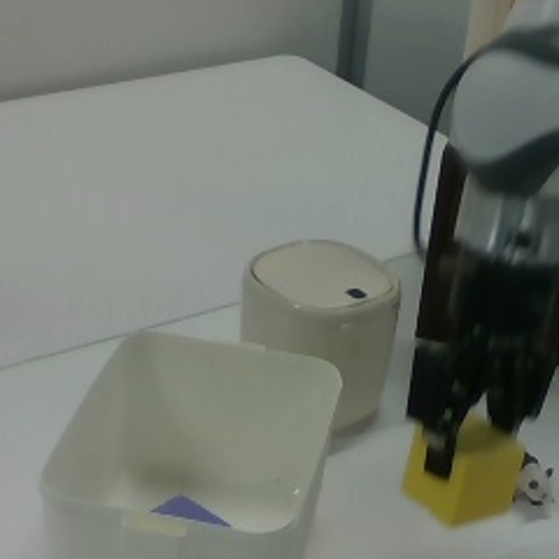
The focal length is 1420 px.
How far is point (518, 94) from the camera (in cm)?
83.2
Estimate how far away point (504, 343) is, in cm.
103.3
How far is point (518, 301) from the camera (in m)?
0.995
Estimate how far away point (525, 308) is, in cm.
99.9
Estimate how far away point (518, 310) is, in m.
0.997
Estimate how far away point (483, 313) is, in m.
1.001
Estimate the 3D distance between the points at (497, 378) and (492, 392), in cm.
1.1
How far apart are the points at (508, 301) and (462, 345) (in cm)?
4.6
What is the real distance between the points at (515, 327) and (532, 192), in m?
0.147
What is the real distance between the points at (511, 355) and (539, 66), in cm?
27.0
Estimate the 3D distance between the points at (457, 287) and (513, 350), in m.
0.067
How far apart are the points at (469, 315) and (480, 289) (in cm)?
2.0
